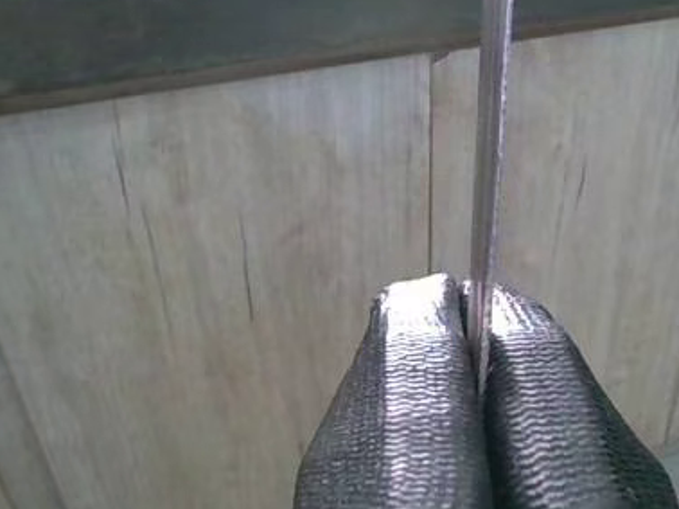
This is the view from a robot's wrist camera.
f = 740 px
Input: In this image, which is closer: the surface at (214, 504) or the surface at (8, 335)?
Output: surface at (8, 335)
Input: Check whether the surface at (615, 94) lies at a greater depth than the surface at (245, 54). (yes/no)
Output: Yes
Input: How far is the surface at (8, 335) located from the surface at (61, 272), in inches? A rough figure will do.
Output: 3
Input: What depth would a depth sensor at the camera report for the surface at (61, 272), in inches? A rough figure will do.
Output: 23
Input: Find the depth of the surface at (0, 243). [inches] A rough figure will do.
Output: 22
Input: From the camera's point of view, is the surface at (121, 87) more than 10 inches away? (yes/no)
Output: Yes
